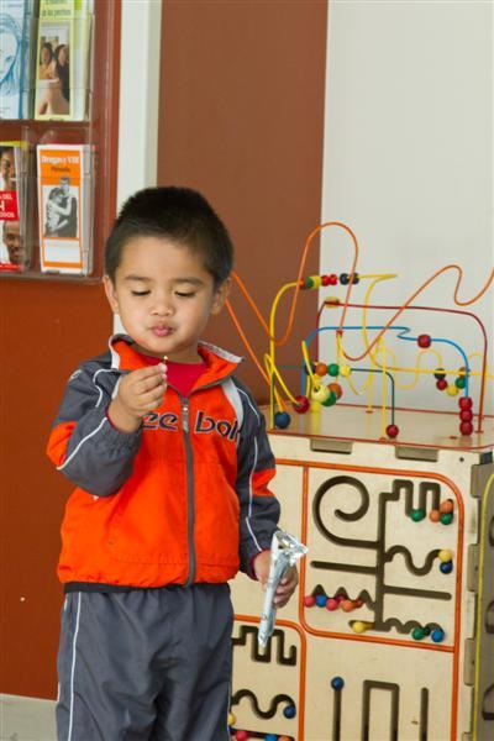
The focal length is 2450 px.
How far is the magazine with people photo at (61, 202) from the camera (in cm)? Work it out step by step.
Endpoints: (65, 144), (65, 275)
Physical size ≈ 23.7 cm
Size in the image = 275 - 144 = 131 px
Depth = focal length * physical size / size in the image = 2450 * 23.7 / 131 = 443.2 cm
